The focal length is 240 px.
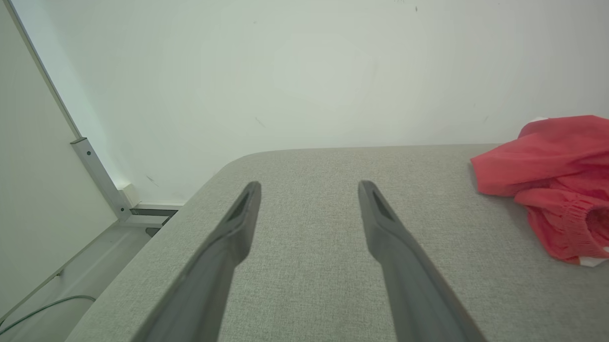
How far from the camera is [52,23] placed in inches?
26.62

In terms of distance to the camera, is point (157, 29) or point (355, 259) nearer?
point (355, 259)

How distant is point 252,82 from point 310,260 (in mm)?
540

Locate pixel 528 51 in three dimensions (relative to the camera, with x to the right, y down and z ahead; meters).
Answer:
(0.488, -0.263, 0.506)

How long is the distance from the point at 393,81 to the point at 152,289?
61.7 cm

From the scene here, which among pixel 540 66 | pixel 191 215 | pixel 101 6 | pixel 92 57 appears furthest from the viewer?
pixel 92 57

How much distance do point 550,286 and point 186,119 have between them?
83.3cm

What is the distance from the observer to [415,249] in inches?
2.88

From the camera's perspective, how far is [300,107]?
660 mm

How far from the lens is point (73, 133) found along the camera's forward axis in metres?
0.712

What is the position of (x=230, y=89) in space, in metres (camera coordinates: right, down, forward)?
(-0.202, -0.224, 0.674)

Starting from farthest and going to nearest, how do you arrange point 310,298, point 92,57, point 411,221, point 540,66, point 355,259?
point 92,57, point 540,66, point 411,221, point 355,259, point 310,298

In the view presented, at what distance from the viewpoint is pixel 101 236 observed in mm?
813

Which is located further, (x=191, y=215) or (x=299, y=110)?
(x=299, y=110)

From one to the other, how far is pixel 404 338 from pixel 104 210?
3.364ft

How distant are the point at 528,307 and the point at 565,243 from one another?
0.072 metres

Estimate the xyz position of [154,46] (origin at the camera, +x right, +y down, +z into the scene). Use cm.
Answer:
(-40.8, -34.1, 65.8)

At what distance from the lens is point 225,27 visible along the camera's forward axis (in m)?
0.606

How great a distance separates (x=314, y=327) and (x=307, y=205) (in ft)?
0.526

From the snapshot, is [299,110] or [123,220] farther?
[123,220]

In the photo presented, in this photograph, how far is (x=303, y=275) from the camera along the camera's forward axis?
9.51 inches

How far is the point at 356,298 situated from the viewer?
21.2cm

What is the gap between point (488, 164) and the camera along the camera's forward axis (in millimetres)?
310
